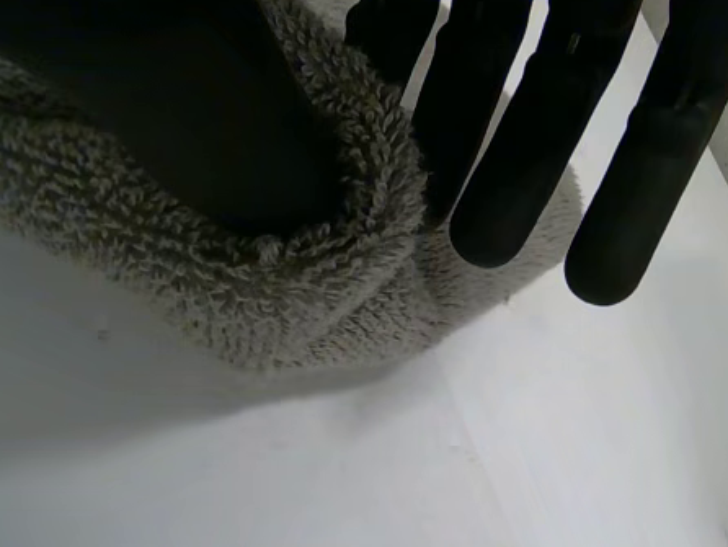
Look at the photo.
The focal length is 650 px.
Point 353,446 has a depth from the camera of 17cm.
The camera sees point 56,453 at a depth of 13cm.
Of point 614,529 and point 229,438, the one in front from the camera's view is point 229,438.
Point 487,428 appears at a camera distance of 21cm.
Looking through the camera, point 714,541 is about 29cm away.
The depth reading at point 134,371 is 14cm.
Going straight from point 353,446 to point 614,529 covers 13cm.
